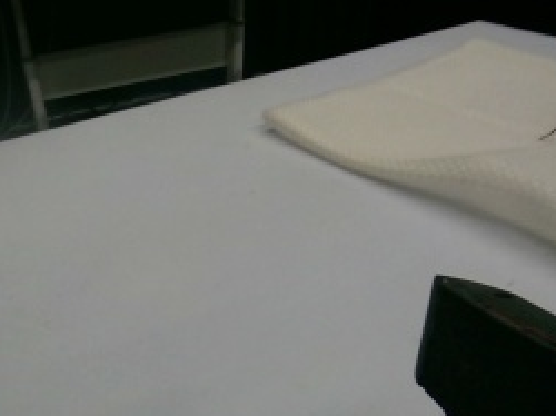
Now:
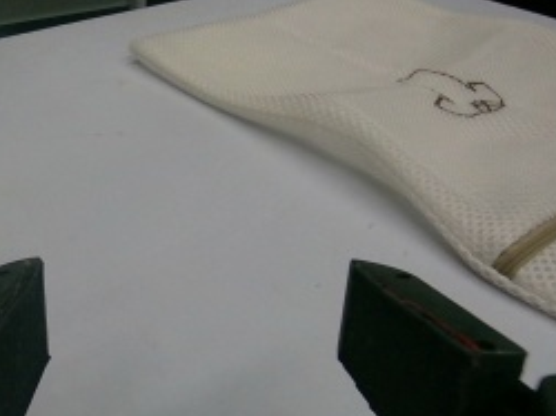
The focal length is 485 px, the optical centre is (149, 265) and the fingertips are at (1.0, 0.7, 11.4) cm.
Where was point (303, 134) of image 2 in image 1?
[459, 193]
